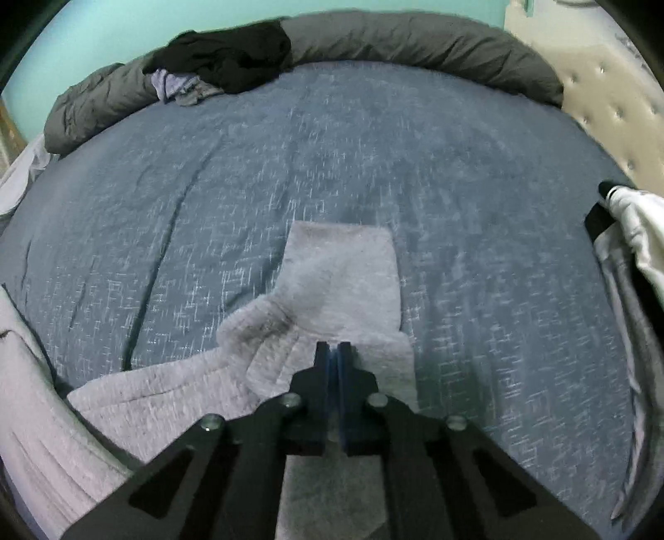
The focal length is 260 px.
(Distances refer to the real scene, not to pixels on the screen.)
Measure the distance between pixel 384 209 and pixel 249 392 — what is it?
166 mm

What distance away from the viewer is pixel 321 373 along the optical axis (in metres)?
0.10

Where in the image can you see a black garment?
(233, 54)

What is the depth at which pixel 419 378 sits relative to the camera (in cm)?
13.6

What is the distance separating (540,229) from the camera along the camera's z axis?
0.19 m

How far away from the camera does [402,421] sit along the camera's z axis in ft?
0.22

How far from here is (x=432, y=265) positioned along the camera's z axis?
0.17 metres

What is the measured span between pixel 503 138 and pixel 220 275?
41.7 centimetres

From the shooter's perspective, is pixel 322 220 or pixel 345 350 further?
pixel 322 220

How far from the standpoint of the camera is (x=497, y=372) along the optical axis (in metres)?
0.13

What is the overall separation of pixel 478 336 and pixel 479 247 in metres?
0.08

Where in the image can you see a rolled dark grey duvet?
[415,37]

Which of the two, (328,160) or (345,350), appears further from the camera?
(328,160)

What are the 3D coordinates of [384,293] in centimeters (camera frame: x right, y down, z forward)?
(3.3, 0.6, 16.0)

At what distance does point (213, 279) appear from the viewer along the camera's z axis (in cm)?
17.0

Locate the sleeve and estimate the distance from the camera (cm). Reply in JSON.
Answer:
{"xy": [340, 270], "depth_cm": 16.7}

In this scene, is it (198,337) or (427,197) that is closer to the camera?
(198,337)

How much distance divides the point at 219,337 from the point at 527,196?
1.059ft

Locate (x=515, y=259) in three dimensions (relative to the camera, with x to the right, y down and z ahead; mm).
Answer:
(154, -21, 173)

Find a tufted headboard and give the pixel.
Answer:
[613, 96]

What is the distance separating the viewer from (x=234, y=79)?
36.8cm
